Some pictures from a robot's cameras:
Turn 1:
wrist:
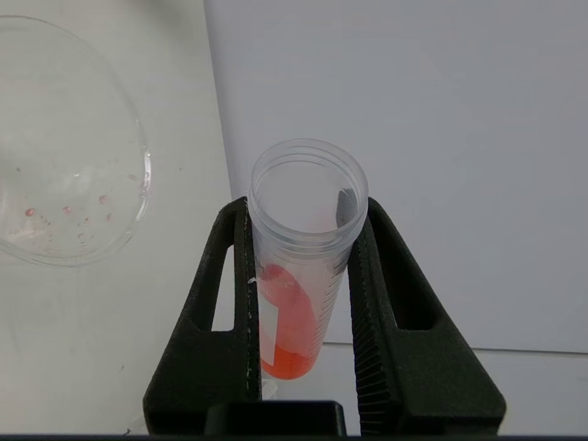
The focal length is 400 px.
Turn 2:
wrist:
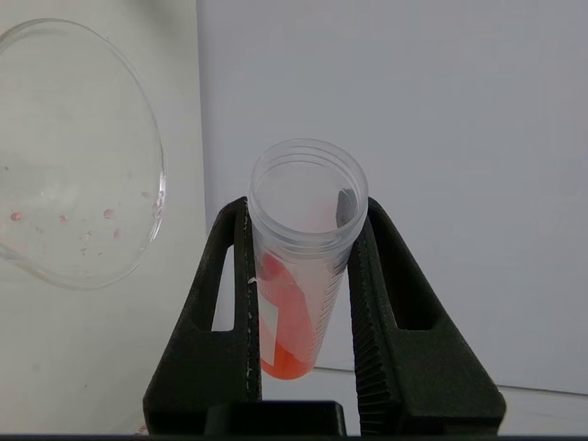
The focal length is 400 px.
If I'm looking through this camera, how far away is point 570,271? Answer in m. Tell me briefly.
About 0.33 m.
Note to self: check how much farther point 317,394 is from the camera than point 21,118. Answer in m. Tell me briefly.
0.19 m, approximately.
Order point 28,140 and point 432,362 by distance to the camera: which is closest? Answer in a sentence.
Point 432,362 is closest.
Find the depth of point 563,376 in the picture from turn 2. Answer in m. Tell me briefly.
Close to 0.34 m.
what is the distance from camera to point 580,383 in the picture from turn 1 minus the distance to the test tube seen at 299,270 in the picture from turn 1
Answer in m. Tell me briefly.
0.21 m farther.
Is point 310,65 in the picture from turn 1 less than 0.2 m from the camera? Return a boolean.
False
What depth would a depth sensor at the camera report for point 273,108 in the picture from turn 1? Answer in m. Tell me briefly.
Estimated at 0.39 m.
